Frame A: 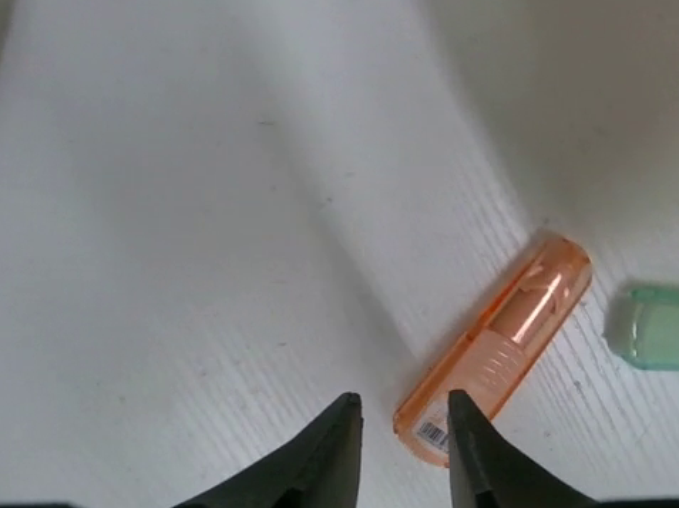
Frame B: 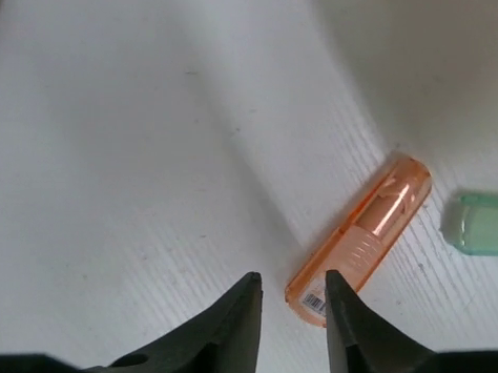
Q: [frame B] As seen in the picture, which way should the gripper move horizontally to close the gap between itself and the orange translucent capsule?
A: right
